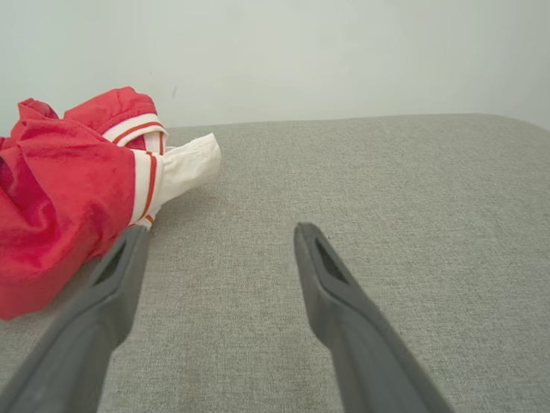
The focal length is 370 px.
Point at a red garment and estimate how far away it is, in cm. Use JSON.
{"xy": [35, 194], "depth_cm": 20.4}
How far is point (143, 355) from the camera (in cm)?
19.7
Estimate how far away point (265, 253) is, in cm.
24.6
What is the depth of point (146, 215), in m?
0.24
